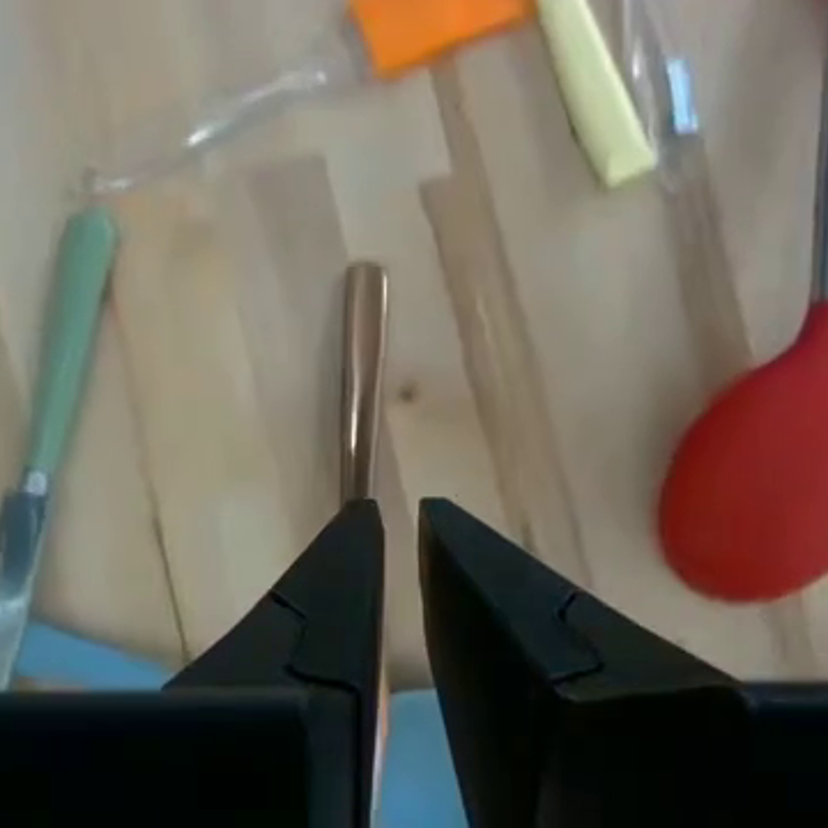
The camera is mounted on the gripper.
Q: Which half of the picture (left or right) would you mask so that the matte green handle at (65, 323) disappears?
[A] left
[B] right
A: A
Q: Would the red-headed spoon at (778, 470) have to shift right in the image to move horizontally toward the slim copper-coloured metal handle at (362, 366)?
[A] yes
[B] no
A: B
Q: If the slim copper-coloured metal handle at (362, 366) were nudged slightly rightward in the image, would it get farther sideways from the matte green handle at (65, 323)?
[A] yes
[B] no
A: A
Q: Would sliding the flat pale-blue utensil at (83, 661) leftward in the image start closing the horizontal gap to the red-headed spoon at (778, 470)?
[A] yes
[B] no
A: B
